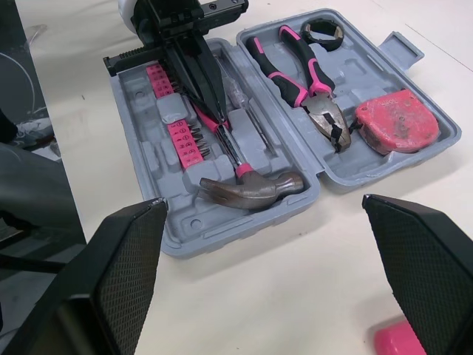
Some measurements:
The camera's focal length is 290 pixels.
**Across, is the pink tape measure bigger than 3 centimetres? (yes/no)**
yes

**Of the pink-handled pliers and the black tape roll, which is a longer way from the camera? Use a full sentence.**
Between the pink-handled pliers and the black tape roll, the one lying at greater depth is the black tape roll.

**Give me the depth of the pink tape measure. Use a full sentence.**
The camera's distance to the pink tape measure comes out to 22.6 centimetres.

